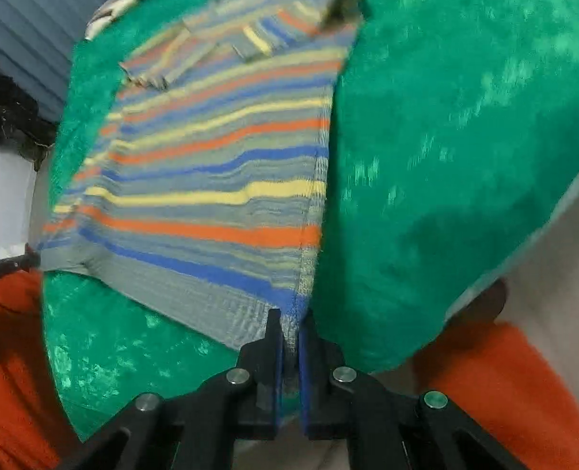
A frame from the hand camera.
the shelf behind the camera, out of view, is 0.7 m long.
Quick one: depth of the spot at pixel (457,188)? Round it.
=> 15 centimeters
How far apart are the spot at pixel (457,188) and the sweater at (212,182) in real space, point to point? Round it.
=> 18 centimeters
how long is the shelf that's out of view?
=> the shelf is 0.7 m long.
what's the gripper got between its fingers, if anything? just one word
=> fabric
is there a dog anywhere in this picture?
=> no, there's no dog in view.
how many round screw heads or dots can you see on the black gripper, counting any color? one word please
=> four
